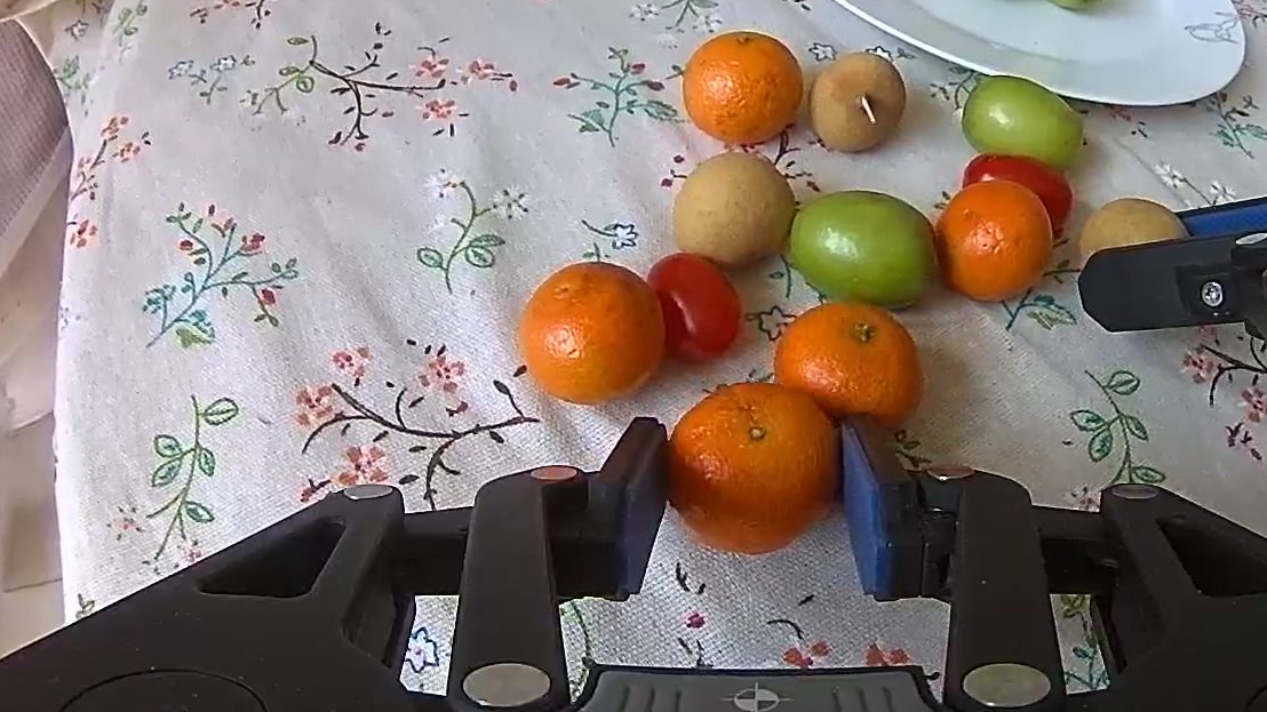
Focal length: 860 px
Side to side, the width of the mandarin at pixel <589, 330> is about 31 millimeters.
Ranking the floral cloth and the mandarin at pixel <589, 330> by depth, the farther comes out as the floral cloth.
